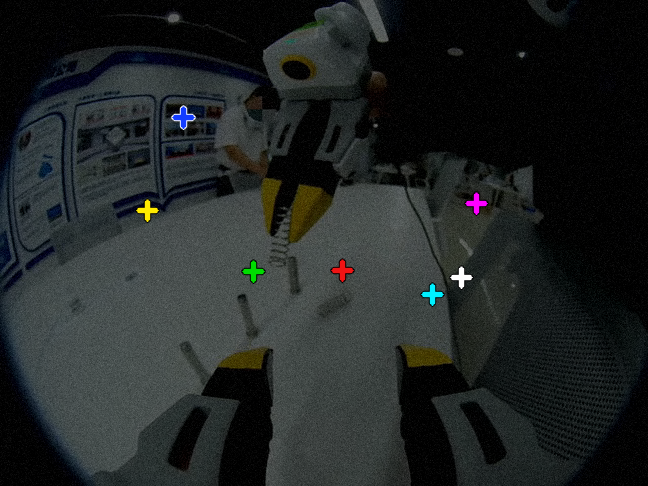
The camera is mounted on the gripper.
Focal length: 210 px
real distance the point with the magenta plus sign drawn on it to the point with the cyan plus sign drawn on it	6.09 m
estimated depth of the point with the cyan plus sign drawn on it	0.31 m
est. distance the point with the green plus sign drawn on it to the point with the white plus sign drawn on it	0.36 m
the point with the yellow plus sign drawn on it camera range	1.49 m
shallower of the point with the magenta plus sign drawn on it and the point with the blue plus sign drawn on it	the point with the blue plus sign drawn on it
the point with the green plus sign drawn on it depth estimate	0.37 m
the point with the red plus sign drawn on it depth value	0.38 m
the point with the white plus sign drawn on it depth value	0.30 m
